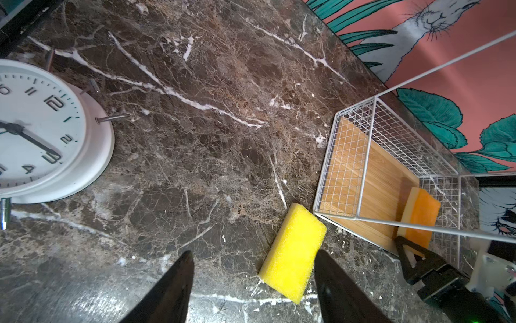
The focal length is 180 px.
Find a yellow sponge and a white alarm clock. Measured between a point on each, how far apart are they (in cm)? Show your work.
Yellow sponge: pixel (285, 270), depth ≈ 26.2 cm
White alarm clock: pixel (56, 145), depth ≈ 15.7 cm
Difference in the image plane ≈ 27.2 cm
Depth difference = 26.2 − 15.7 = 10.5 cm
Total distance = √(difference in the image plane² + depth difference²) = √(27.2² + 10.5²) = 29.2 cm
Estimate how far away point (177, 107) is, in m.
0.247
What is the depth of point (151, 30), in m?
0.247
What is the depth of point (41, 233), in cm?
17.7
